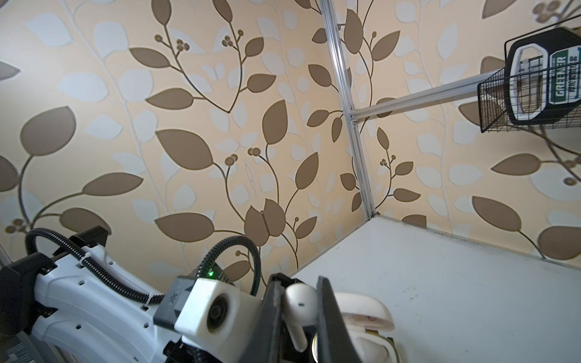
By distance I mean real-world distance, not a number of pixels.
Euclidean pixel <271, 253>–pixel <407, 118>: 63 cm
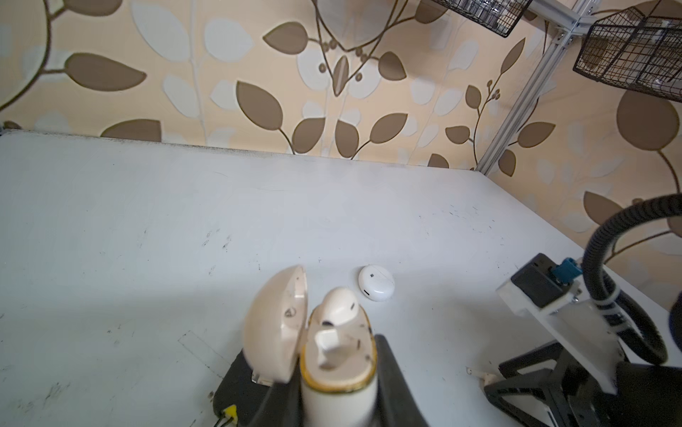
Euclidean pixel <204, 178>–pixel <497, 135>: 88 cm
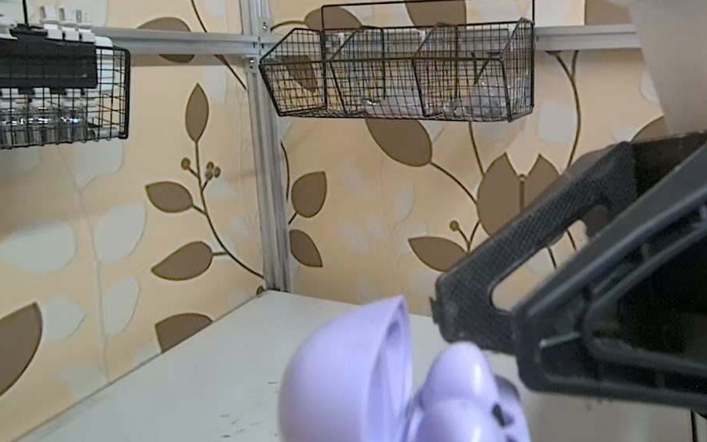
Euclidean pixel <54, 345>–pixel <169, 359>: 14 cm
